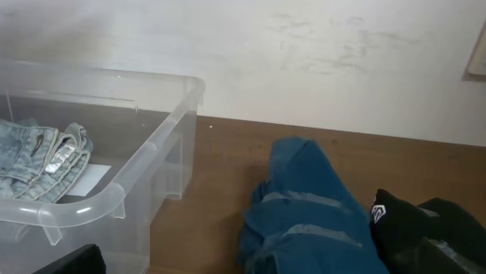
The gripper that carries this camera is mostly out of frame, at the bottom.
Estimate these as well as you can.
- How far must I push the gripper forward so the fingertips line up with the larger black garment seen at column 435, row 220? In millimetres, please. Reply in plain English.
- The fingertips would draw level with the larger black garment seen at column 435, row 220 after a forward move of 177 millimetres.
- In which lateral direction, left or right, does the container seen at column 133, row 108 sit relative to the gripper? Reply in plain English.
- The container seen at column 133, row 108 is positioned to the gripper's left.
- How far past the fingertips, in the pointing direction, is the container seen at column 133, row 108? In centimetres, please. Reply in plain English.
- The approach-axis offset between the TCP and the container seen at column 133, row 108 is 33.6 centimetres.
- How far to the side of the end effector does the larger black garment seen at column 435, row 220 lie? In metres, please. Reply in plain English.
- Lining my fingers up with the larger black garment seen at column 435, row 220 takes a sideways move of 0.190 metres right.
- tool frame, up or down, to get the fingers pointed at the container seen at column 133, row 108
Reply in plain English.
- In the gripper's frame, pointing straight at the container seen at column 133, row 108 requires the gripper to move down.
